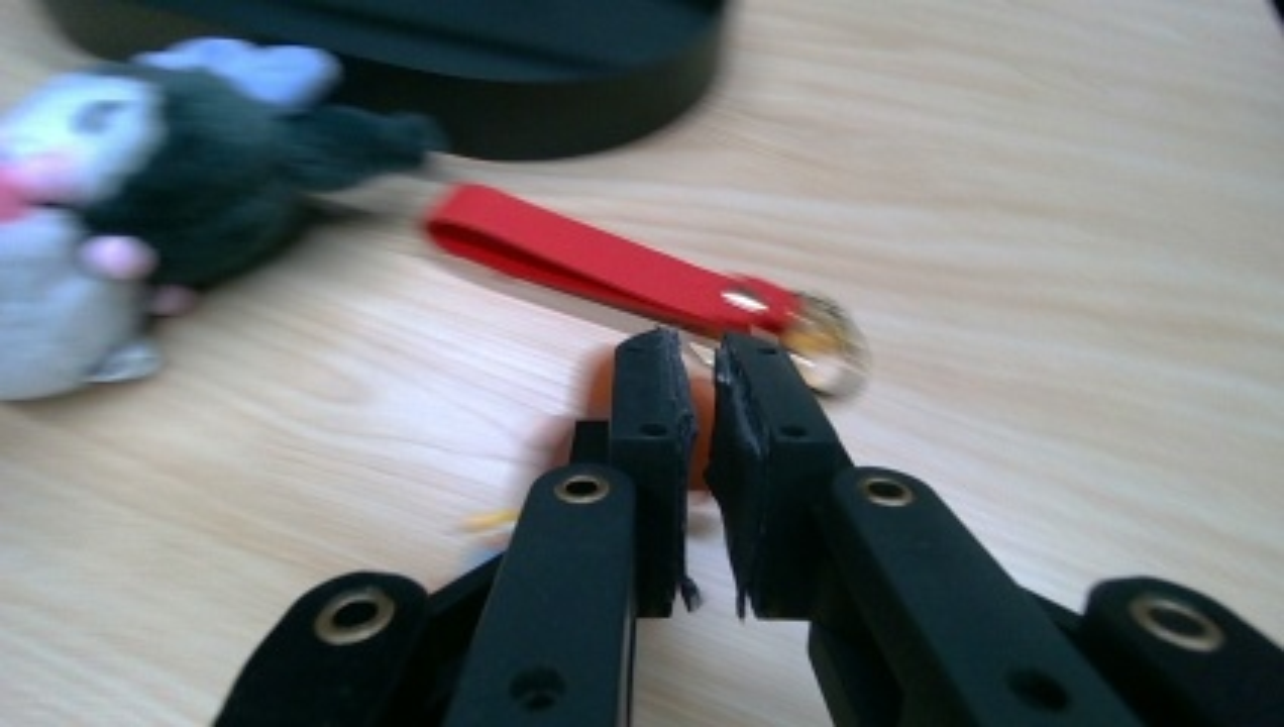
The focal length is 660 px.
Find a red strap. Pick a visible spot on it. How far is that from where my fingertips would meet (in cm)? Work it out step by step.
Where the fingertips would meet: pixel (692, 401), depth ≈ 11.2 cm
Red strap: pixel (489, 228), depth ≈ 18.2 cm
Ahead = object depth − fingertip depth = 18.2 − 11.2 = 7.0 cm
Right of the fingertips ≈ -5.1 cm
Down from the fingertips ≈ -4.4 cm
Straight-line distance = √(ahead² + right² + down²) = √(7.0² + (-5.1)² + (-4.4)²) = 9.7 cm
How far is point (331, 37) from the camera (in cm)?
26.0
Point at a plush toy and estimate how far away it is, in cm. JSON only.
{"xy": [177, 146], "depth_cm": 15.0}
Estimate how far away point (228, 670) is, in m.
0.126
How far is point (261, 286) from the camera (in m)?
0.185
